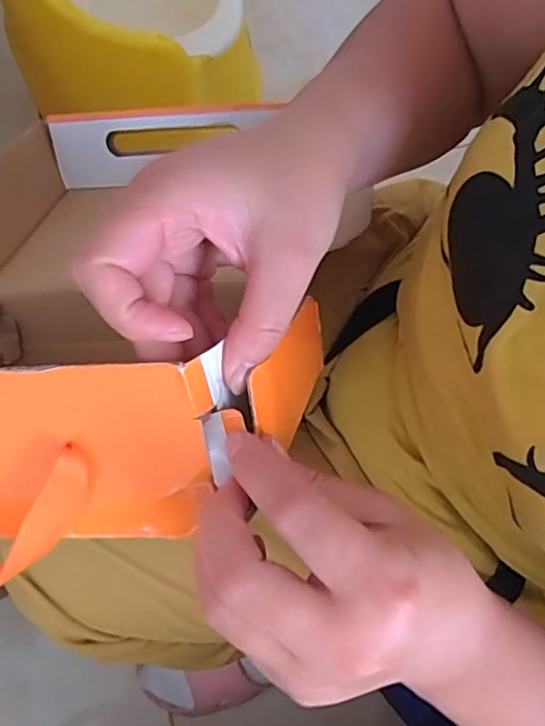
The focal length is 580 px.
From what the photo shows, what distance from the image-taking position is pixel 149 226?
191 mm

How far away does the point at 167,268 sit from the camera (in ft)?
0.696

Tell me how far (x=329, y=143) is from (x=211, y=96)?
0.684 meters

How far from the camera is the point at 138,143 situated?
47.7cm

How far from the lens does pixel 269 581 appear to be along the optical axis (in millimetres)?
182

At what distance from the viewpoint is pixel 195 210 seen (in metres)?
0.196

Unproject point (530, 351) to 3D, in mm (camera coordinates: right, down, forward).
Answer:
(110, -5, 246)

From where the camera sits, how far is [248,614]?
0.592 ft

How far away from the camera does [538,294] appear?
0.241 m

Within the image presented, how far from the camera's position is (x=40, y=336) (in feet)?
1.299

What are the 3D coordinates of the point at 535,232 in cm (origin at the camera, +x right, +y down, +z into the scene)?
(10.9, -5.4, 23.9)

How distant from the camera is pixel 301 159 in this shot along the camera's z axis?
211mm

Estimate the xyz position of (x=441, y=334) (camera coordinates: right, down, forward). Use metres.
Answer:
(0.096, -0.015, 0.326)
